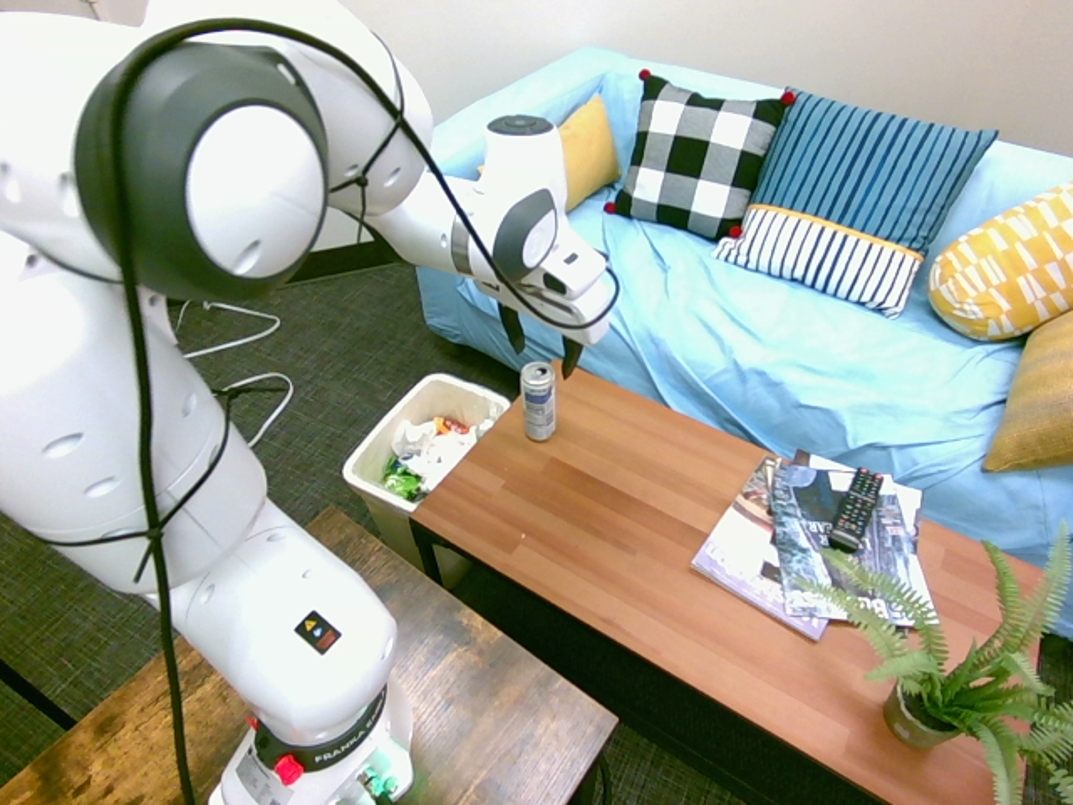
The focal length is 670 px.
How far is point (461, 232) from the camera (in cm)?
63.7
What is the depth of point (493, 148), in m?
0.654
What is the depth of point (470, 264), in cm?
65.2
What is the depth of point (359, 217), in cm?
46.4
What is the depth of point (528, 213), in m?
0.636
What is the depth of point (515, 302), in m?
0.853
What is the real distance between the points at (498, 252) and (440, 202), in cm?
8.0
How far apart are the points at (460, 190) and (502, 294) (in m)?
0.224
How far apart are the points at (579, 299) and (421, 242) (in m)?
0.191
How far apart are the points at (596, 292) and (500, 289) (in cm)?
14.7
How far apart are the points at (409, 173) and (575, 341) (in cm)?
41.9
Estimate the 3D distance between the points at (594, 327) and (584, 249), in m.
0.091
